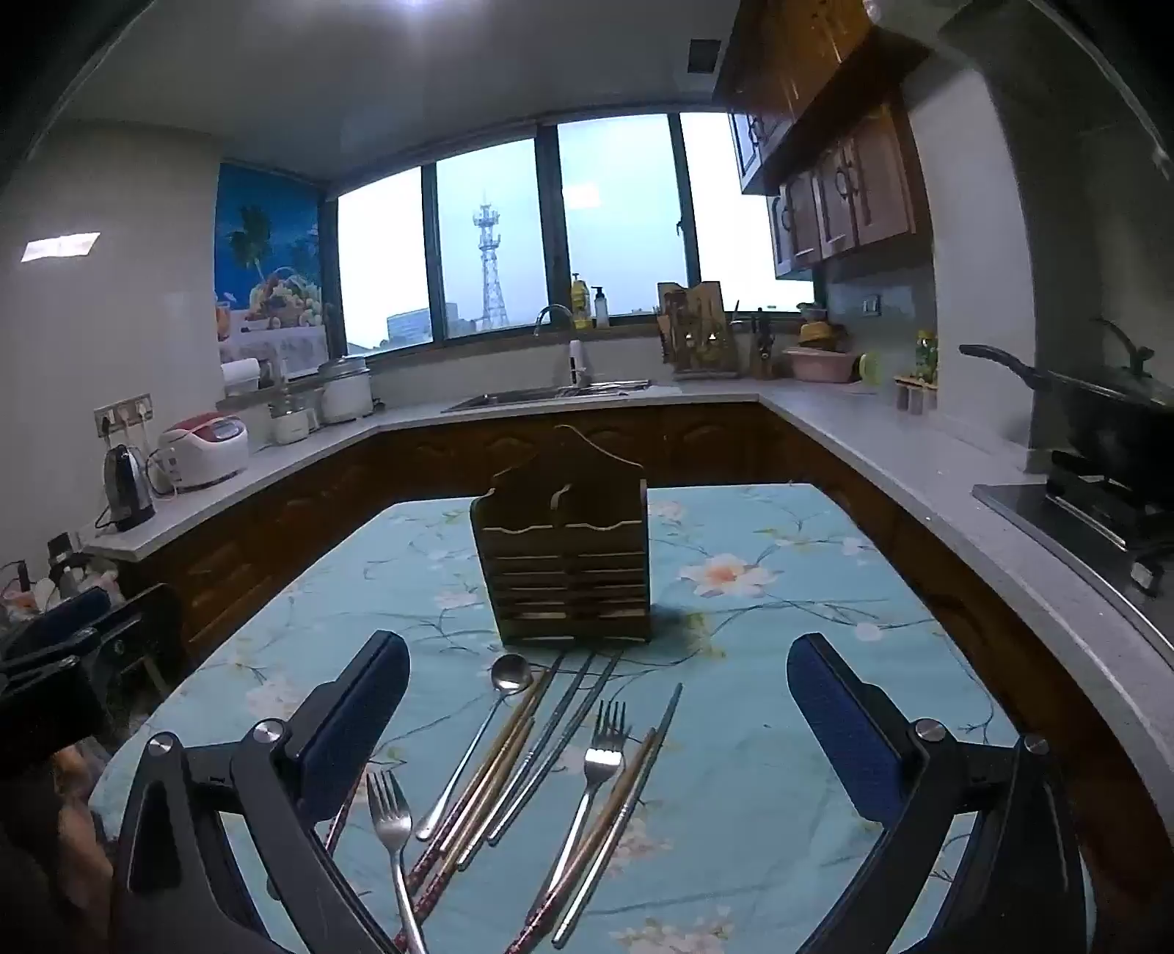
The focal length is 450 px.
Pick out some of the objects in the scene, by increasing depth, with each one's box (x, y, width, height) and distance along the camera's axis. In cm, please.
- chopstick: [406, 669, 147, 224]; 18.6 cm
- silver fork: [366, 770, 61, 184]; 22.6 cm
- silver fork: [530, 702, 98, 212]; 27.3 cm
- silver spoon: [416, 653, 117, 189]; 35.2 cm
- wooden cutlery holder: [470, 426, 181, 218]; 36.6 cm
- white pot: [272, 408, 39, 37]; 151.7 cm
- white pot: [322, 363, 51, 60]; 182.4 cm
- yellow soap bottle: [571, 273, 20, 57]; 189.9 cm

